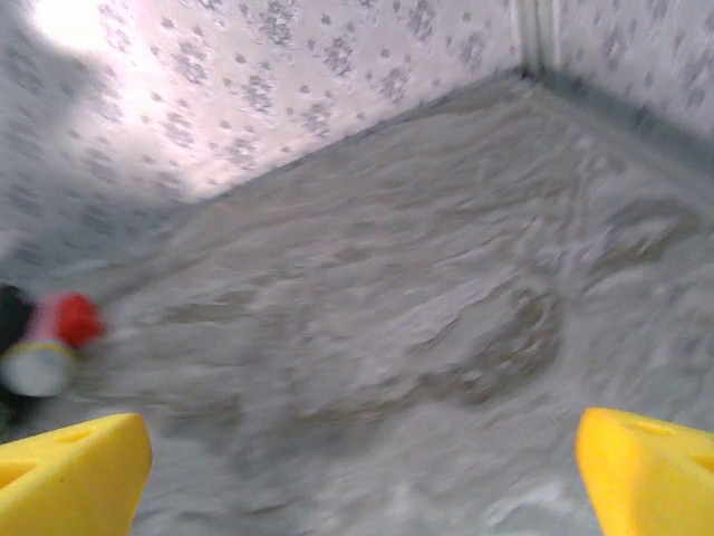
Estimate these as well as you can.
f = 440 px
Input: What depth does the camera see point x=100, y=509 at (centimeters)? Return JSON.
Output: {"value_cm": 7.9}
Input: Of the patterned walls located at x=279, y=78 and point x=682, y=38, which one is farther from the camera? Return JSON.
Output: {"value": "patterned walls located at x=279, y=78"}
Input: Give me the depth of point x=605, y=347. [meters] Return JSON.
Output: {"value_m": 0.280}
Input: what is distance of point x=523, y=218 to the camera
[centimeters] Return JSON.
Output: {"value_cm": 38.6}
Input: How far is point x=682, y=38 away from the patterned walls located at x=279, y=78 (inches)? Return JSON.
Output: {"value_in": 17.1}
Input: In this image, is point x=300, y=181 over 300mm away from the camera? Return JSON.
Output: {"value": true}
